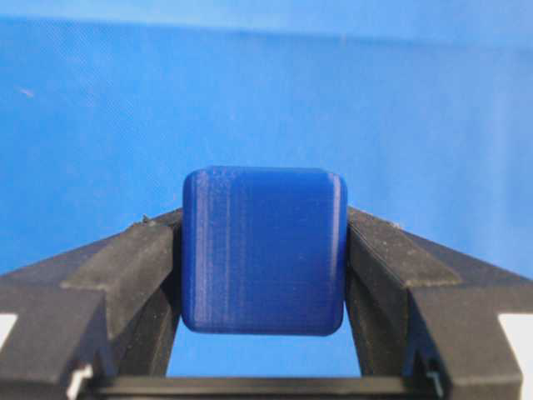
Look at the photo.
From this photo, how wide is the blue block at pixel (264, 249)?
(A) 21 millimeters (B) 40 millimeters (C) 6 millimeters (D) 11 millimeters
(B) 40 millimeters
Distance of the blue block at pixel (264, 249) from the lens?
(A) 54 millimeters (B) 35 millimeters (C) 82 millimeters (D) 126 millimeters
(D) 126 millimeters
